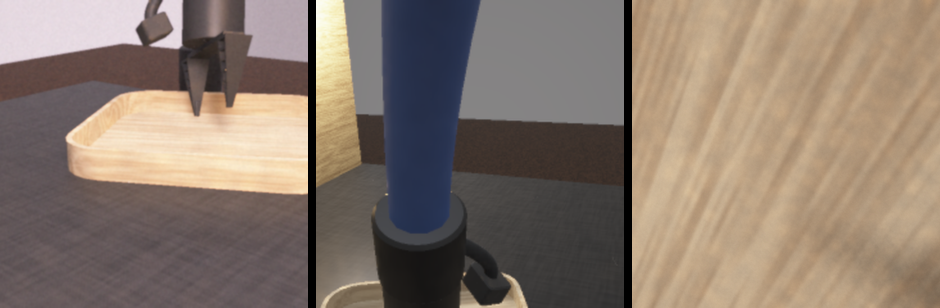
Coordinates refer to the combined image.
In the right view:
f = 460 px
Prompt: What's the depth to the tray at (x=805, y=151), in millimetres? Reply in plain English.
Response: The tray at (x=805, y=151) appears at a camera distance of 111 millimetres.

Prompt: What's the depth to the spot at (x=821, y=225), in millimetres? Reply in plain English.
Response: The spot at (x=821, y=225) appears at a camera distance of 117 millimetres.

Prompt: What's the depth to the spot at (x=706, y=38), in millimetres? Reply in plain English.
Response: The spot at (x=706, y=38) appears at a camera distance of 112 millimetres.

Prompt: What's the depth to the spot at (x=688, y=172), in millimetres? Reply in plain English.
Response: The spot at (x=688, y=172) appears at a camera distance of 128 millimetres.

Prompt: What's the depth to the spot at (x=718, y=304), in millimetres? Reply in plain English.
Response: The spot at (x=718, y=304) appears at a camera distance of 141 millimetres.

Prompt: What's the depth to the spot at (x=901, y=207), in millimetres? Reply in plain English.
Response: The spot at (x=901, y=207) appears at a camera distance of 106 millimetres.

